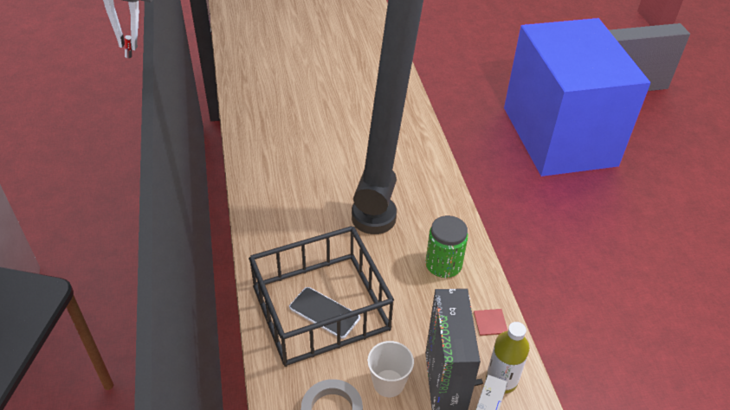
Guess how far the jar at (446, 246) is from the lens. [feet] Number only.
4.8

Between the point at (306, 291) and the box at (451, 355), which is at greater depth?
point at (306, 291)

Work out how much farther the point at (374, 187) lies from the camera than the point at (397, 386) does. [feet] Number only.
0.8

How far off is the bottle at (509, 355) from whoever took this picture in feet? Number only.
4.2

